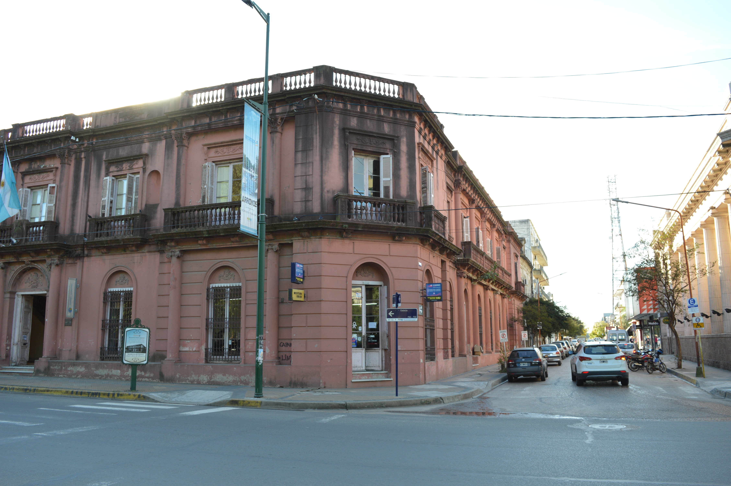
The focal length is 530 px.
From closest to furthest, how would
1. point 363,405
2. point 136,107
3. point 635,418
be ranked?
point 635,418 → point 363,405 → point 136,107

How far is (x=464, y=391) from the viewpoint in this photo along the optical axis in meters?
16.9

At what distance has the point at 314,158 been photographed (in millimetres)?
18484

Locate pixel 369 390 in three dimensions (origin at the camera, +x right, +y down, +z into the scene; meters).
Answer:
(0.13, 4.69, 16.72)

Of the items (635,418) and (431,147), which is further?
(431,147)

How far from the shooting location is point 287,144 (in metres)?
19.2

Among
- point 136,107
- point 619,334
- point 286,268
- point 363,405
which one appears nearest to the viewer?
point 363,405

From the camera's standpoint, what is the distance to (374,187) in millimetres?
19703

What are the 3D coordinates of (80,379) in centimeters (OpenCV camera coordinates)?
(-1074, 517, 1988)

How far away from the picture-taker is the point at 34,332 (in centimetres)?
2453

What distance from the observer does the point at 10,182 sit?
2167 cm

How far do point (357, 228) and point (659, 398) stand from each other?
10.7 meters

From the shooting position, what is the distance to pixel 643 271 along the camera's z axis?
1117 inches

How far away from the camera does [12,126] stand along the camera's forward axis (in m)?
24.5

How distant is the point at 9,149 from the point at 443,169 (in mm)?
20272

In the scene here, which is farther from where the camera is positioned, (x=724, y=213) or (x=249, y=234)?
(x=724, y=213)

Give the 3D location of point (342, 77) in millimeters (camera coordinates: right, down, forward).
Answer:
(-824, -5976, 19062)

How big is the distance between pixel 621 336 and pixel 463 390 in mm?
49438

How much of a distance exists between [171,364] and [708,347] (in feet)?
92.0

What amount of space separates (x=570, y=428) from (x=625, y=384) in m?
11.2

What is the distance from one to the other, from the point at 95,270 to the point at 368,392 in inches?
510

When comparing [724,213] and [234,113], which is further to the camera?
[724,213]

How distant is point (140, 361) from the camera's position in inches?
653
